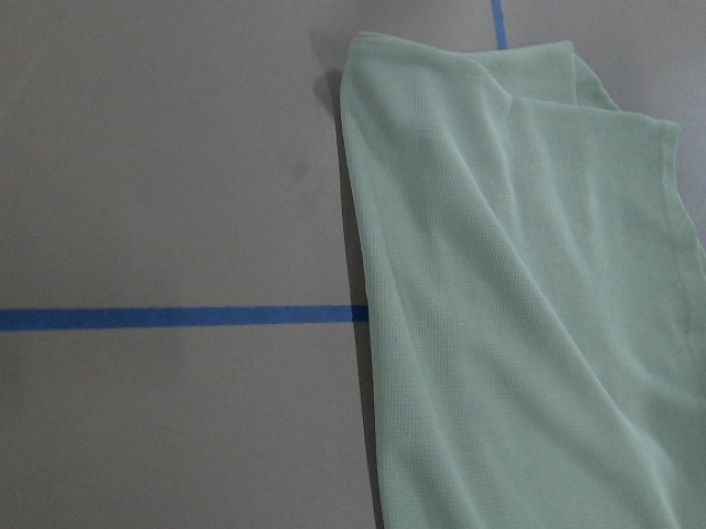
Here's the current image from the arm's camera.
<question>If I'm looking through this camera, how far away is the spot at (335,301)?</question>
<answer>Approx. 29.1 cm.</answer>
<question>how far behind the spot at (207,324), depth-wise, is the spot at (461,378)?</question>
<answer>Approx. 5.1 cm.</answer>
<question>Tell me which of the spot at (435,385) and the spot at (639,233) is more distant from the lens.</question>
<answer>The spot at (639,233).</answer>
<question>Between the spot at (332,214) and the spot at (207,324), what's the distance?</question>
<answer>Approx. 9.6 cm.</answer>
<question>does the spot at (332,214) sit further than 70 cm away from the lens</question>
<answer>No.</answer>
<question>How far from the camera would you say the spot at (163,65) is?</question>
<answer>Approx. 28.2 cm.</answer>
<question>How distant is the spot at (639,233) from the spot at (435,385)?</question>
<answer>Approx. 23.9 cm.</answer>
